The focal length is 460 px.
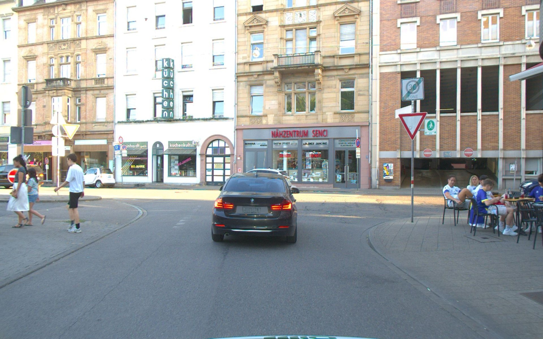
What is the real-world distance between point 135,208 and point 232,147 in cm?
1879

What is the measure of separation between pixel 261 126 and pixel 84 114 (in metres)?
17.3

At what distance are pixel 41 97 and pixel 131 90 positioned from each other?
33.8ft

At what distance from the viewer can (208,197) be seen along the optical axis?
2372 centimetres

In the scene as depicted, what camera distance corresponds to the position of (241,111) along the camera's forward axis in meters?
36.5

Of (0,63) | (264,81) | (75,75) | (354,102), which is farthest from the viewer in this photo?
(0,63)

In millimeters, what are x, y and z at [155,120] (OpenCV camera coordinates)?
(-10389, -3779, 39340)

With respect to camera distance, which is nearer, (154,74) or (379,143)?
(379,143)

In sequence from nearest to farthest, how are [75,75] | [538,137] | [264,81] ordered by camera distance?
[538,137]
[264,81]
[75,75]

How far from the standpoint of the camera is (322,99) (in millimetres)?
34226

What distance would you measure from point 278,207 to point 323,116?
26.0 meters

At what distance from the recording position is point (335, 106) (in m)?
33.9

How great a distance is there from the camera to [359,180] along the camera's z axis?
33.2 metres

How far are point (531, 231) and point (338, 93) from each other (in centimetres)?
2444

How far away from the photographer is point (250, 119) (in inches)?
1426

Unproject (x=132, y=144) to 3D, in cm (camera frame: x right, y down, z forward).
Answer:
(-1254, -188, 3986)

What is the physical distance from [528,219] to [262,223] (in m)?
5.23

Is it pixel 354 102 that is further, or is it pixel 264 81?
pixel 264 81

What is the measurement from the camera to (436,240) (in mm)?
9628

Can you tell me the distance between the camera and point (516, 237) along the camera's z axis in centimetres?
972

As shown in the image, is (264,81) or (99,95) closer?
(264,81)

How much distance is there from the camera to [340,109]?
112 ft

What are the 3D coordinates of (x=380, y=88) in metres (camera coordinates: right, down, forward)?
(7.53, -5.34, 32.83)
